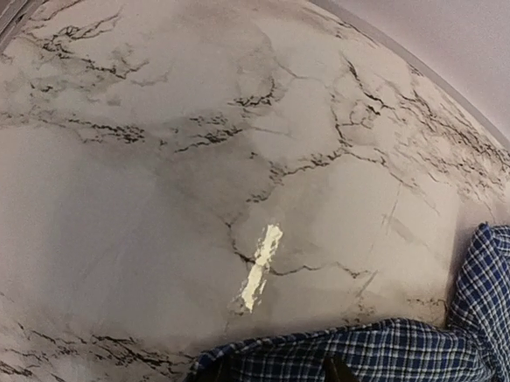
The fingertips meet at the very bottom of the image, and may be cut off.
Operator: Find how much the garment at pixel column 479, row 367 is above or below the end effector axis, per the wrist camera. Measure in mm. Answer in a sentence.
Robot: According to the wrist camera, the garment at pixel column 479, row 367 sits relative to the claw's center line at 21 millimeters down.
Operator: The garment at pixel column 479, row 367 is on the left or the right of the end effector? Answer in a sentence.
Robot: With the gripper as reference, the garment at pixel column 479, row 367 sits to the right.
